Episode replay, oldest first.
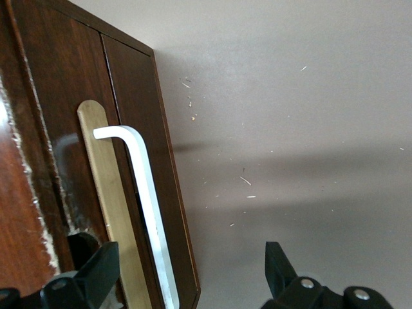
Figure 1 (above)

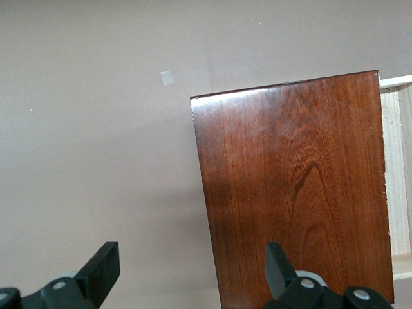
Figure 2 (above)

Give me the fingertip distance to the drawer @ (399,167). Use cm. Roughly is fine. 44
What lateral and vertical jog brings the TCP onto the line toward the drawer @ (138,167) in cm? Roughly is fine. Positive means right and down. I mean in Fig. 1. -4, -5
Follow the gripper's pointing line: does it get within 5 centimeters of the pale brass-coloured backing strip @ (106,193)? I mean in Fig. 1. no
